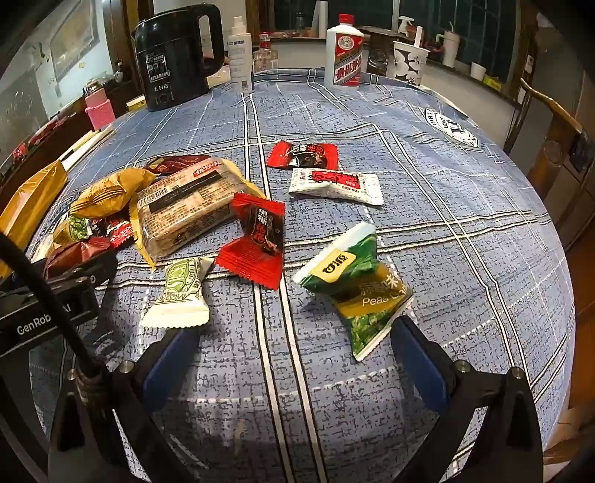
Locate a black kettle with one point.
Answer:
(174, 55)

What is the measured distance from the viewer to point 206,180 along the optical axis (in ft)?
0.509

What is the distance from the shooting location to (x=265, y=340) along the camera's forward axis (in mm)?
108

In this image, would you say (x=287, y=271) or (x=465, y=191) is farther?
(x=465, y=191)

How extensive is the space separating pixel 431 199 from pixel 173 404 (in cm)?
23.8

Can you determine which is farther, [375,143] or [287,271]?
[375,143]

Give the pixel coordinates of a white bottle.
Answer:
(343, 51)

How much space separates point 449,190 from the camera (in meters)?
0.185

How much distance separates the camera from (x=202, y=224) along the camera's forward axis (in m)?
0.141

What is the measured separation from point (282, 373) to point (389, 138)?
0.258 m

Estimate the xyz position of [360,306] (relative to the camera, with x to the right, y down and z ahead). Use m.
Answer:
(0.030, 0.025, 0.101)

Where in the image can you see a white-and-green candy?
[178,293]

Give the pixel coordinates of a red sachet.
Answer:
[257, 242]

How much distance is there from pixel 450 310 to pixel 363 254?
7.4cm

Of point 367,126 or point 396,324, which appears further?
point 367,126

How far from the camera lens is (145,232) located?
0.126m

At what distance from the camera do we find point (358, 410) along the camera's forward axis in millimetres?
85

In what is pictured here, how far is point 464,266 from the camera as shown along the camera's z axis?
0.435ft

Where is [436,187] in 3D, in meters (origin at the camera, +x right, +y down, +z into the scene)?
(0.138, -0.062, 0.186)

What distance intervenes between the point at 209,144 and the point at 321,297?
8.26 inches

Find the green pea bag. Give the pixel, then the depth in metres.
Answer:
(356, 290), 0.102 metres

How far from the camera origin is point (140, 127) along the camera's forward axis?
12.05 inches
